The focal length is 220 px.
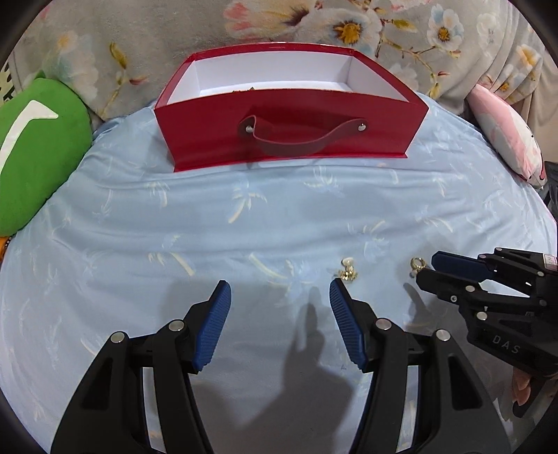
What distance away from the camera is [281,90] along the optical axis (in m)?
0.176

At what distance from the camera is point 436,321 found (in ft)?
0.415

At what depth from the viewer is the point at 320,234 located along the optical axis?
0.594 ft

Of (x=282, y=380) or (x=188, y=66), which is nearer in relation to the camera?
(x=282, y=380)

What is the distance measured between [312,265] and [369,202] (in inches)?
3.86

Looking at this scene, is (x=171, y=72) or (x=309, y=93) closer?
(x=309, y=93)

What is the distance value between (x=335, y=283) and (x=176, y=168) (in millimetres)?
227

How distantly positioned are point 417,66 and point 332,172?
20.47 inches

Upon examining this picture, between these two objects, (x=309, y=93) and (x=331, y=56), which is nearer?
(x=309, y=93)

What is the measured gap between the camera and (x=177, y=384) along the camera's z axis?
0.045 meters

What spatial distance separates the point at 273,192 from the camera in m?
0.212

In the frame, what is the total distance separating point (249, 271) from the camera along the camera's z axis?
0.158 metres

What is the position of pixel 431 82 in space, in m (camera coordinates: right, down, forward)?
(0.456, -0.429, 0.407)

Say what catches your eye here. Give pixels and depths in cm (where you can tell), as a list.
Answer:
- green cushion (38, 147)
- light blue sheet (174, 217): 19.1 cm
- pink cushion (505, 139)
- floral blanket (348, 21)
- red box (289, 115): 20.2 cm

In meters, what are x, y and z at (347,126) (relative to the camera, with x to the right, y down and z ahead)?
(0.077, -0.113, 0.216)

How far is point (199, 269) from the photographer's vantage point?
15.7 centimetres

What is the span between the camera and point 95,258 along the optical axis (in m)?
0.155

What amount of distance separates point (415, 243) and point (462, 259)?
54 millimetres
